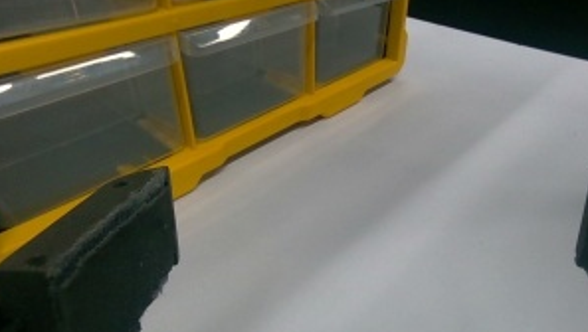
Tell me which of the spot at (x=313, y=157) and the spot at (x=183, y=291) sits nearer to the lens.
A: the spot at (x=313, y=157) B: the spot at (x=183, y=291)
B
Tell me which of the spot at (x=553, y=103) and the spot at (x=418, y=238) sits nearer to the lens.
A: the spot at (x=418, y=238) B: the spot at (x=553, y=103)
A
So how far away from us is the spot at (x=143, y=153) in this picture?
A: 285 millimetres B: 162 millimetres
A
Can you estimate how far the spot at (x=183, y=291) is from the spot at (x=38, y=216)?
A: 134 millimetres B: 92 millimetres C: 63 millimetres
B
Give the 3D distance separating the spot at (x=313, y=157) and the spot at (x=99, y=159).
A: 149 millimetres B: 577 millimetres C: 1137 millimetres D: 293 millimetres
A
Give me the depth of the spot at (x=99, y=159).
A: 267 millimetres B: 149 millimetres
A
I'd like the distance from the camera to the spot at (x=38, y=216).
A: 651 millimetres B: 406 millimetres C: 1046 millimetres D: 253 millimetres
D
